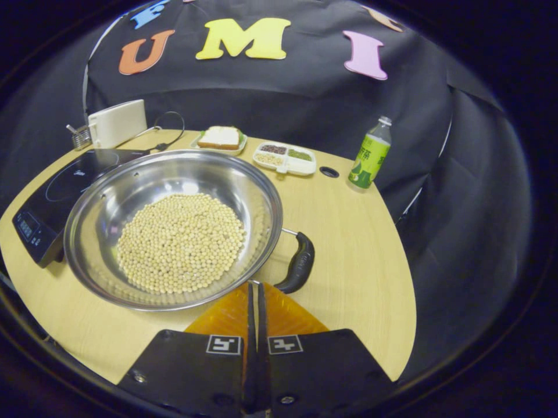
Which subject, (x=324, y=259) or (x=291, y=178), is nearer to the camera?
(x=324, y=259)

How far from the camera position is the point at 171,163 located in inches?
10.09

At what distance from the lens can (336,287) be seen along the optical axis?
221 millimetres

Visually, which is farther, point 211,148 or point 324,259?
point 211,148

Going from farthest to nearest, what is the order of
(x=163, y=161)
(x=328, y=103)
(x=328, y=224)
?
(x=328, y=103), (x=328, y=224), (x=163, y=161)

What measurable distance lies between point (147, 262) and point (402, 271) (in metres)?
0.386

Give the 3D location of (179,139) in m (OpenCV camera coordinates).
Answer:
(-0.317, -0.268, 0.512)

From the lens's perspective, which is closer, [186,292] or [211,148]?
[186,292]

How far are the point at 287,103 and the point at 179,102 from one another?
435mm

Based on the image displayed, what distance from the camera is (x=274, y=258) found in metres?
0.243

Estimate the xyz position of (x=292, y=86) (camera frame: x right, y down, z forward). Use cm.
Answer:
(6.7, -50.0, 53.7)

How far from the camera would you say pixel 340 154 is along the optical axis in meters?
0.709

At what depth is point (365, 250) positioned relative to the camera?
0.928ft

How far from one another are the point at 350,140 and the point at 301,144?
20.0cm

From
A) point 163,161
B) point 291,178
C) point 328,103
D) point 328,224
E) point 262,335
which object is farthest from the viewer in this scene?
point 328,103

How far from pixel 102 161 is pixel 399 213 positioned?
119.2 cm

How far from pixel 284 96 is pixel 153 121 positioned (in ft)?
1.886

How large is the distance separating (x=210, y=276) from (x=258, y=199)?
12.2 cm

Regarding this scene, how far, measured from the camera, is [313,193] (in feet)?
1.269

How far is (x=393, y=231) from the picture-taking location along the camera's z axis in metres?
0.336

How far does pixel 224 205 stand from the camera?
261mm

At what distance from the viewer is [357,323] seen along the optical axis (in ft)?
0.591

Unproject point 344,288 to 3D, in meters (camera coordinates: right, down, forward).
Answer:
(0.093, 0.120, 0.221)
